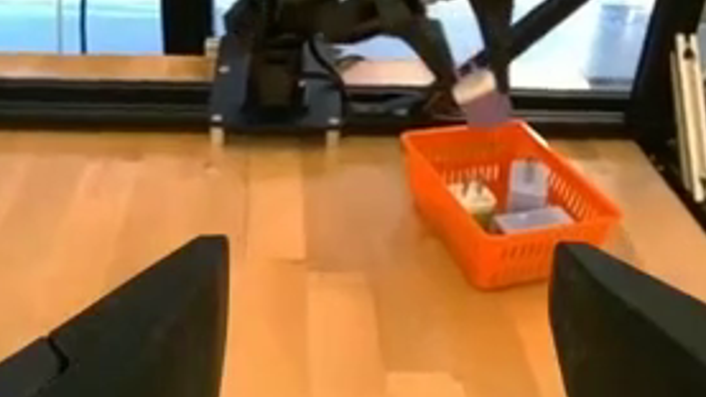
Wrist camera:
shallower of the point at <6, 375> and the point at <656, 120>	The point at <6, 375>
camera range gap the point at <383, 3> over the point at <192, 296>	19.4in
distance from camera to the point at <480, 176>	28.3in
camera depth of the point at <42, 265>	23.3in
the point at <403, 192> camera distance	28.0in
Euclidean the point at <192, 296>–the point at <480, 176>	25.4in
